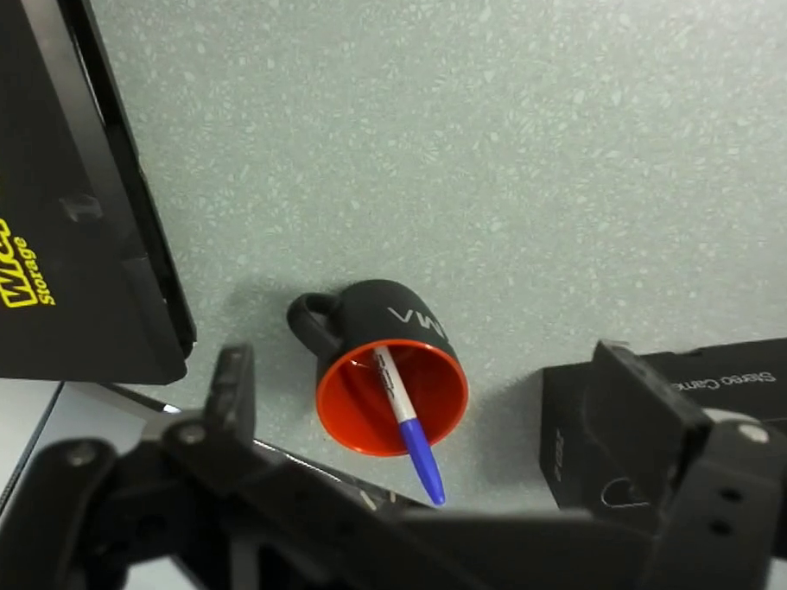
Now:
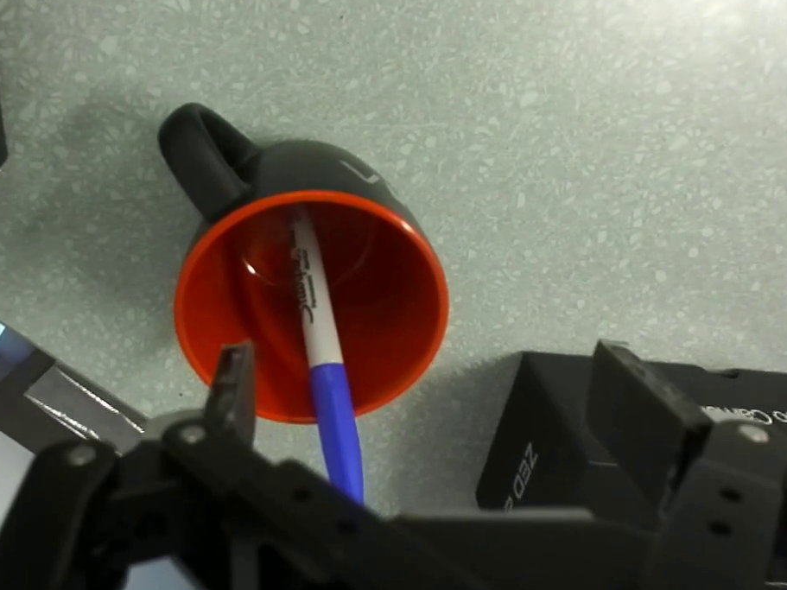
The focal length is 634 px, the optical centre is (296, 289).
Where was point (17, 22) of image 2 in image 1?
[190, 260]
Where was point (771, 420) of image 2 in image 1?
[718, 385]
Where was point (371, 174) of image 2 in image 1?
[407, 312]
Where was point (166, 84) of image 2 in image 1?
[277, 271]
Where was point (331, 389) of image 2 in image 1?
[413, 435]
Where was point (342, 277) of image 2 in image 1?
[408, 353]
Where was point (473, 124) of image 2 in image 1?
[466, 247]
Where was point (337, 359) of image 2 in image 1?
[413, 416]
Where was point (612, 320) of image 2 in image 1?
[598, 336]
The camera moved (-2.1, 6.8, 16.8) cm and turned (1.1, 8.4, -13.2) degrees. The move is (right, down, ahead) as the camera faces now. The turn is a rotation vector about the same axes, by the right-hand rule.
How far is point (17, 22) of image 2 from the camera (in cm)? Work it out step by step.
Same point in image 1: (190, 260)
Lens distortion: small
Corrected for the turn = (190, 260) rotated by (-1.1, -8.4, 13.2) degrees = (101, 236)
Disparity in y = 236 − 22 = 214 px
Pixels from centre = 236 − 289 = -53 px
Depth = (focal length × move down − pixels from centre × move ahead) / disparity = (634 × 6.8 − (-53) × 16.8) / 214 = (4311.2 − (-890.4)) / 214 = 5201.6 / 214 = 24.3 cm
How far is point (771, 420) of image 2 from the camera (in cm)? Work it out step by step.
Same point in image 1: (718, 385)
Lens distortion: small
Corrected for the turn = (718, 385) rotated by (-1.1, -8.4, 13.2) degrees = (566, 466)
Disparity in x = 566 − 771 = -205 px
Pixels from centre = 566 − 296 = 270 px
Depth = (focal length × move right − pixels from centre × move ahead) / disparity = (634 × (-2.1) − 270 × 16.8) / (-205) = (-1331.4 − 4536) / (-205) = -5867.4 / (-205) = 28.6 cm
